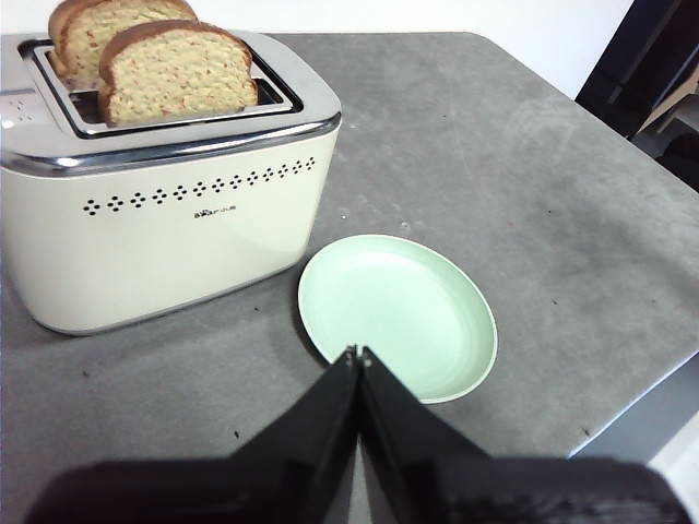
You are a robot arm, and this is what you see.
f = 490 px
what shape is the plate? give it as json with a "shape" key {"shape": "round"}
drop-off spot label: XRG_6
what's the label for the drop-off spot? it's XRG_6
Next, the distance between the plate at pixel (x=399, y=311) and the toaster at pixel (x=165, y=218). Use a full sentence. The plate at pixel (x=399, y=311) and the toaster at pixel (x=165, y=218) are 10.0 inches apart.
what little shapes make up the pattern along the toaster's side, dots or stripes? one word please dots
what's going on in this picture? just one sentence a cream toaster with two slices of bread sticking out sits on a gray table next to an empty pale green plate, with a dark gripper in the foreground.
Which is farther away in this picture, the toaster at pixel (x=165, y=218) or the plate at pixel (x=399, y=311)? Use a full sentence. In this photo, of the toaster at pixel (x=165, y=218) and the plate at pixel (x=399, y=311), the more distant one is the plate.
